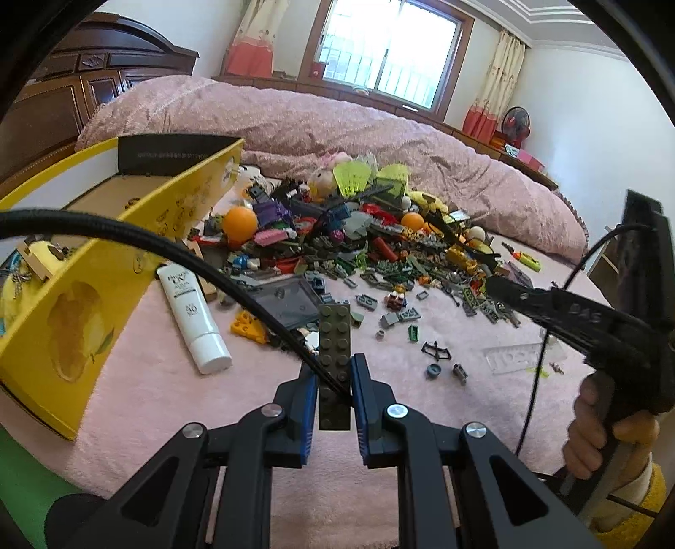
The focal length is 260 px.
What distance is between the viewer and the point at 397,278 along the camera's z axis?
0.990ft

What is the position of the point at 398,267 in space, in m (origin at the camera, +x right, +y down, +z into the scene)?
(0.083, -0.030, 0.317)

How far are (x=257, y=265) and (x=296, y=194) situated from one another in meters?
0.178

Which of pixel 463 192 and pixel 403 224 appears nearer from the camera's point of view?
pixel 403 224

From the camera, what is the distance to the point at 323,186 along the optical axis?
425 millimetres

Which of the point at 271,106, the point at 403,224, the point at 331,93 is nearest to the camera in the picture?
the point at 403,224

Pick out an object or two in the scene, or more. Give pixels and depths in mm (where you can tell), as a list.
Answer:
- big barred window (390, 46)
- rumpled pink quilt (337, 123): 551 mm
- dark green brick (335, 362): 118 mm
- dark carved wooden headboard (63, 85)

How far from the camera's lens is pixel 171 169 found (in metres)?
0.412

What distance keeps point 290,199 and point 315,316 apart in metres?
0.181

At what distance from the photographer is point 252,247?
256 mm

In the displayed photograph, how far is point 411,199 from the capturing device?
442 millimetres

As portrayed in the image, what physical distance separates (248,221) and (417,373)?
0.745 feet

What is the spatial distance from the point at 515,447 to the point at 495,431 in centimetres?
3.2

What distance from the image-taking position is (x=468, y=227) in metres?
0.535

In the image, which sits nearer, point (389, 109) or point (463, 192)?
point (463, 192)

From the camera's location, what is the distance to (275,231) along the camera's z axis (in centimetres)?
25.9

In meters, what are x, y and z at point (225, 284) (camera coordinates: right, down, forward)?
(-0.030, -0.002, 0.069)

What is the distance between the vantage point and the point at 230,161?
1.183ft
